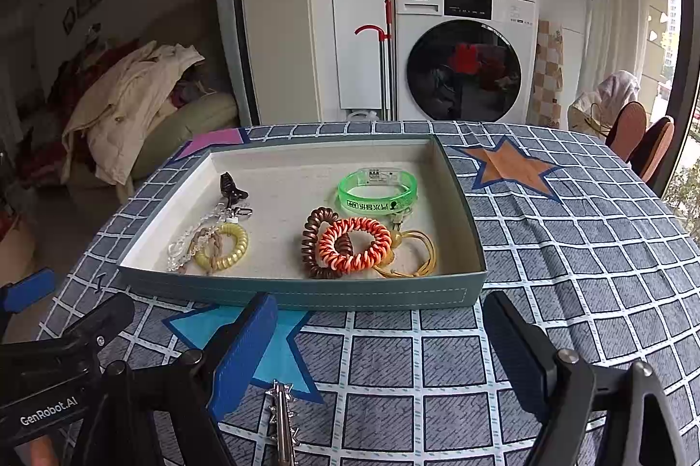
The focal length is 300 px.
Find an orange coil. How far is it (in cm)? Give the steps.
Position in the image: (374, 253)
Edge pixels: (319, 251), (390, 236)
Span in pixels = √((390 − 319)² + (251 − 236)²) = 73 px
True span ≈ 5.3 cm
Depth = focal length × true span / span in pixels = 300 × 5.3 / 73 = 21.8 cm
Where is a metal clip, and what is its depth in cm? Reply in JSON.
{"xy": [285, 436], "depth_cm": 11.9}
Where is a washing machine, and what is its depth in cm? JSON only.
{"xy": [465, 49], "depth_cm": 104.7}
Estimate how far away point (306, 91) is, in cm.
99.1
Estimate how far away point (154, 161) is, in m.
0.797
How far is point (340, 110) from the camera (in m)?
1.342
